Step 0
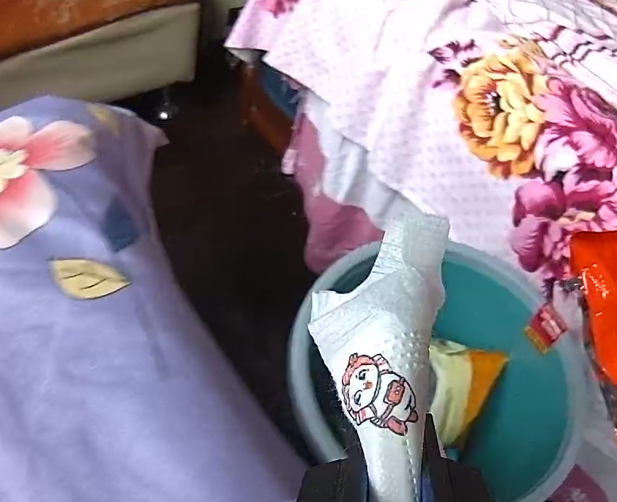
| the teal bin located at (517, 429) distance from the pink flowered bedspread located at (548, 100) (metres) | 0.311 |
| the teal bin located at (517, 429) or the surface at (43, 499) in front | surface at (43, 499) |
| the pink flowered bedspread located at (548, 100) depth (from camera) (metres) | 0.351 |
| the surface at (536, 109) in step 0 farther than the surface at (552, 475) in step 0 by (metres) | 0.100 |
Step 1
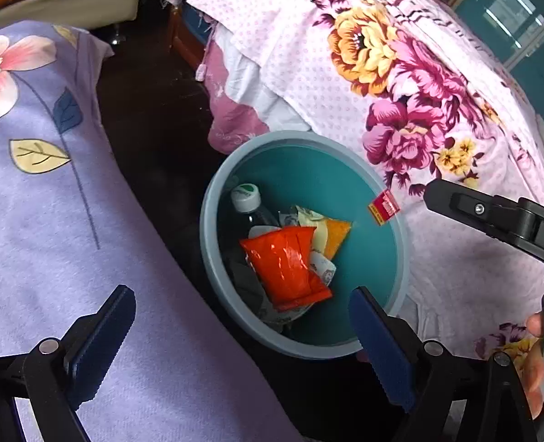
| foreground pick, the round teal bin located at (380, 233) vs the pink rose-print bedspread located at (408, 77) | pink rose-print bedspread |
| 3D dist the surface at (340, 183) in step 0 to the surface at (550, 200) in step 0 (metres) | 0.272 |
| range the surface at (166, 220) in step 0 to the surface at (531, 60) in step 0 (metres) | 0.797 |
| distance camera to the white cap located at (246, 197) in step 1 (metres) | 0.305 |
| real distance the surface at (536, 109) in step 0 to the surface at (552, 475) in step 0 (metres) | 0.306 |
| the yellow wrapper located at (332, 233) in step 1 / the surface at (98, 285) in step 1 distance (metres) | 0.285 |
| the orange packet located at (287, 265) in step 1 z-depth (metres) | 0.295 |
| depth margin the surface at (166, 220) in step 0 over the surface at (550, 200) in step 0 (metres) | 0.617 |
